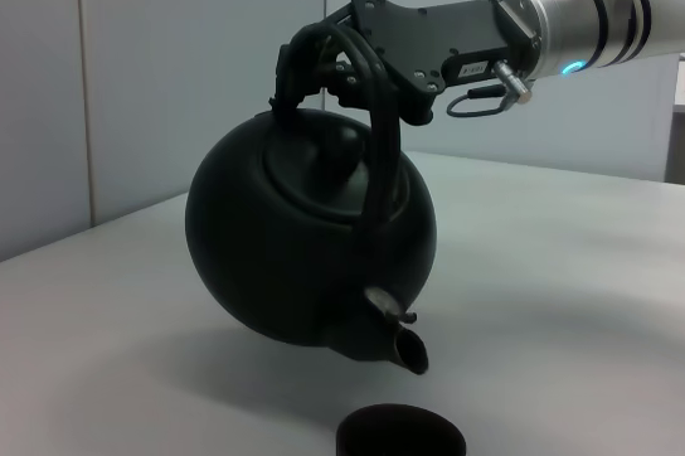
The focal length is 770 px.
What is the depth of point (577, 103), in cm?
83.8
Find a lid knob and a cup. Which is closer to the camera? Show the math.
Lid knob: pixel (338, 145), depth: about 33.9 cm
Cup: pixel (399, 442), depth: about 30.8 cm
Depths: 30.8 < 33.9
Closer: cup
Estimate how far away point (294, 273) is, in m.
0.323
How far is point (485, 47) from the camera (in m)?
0.382
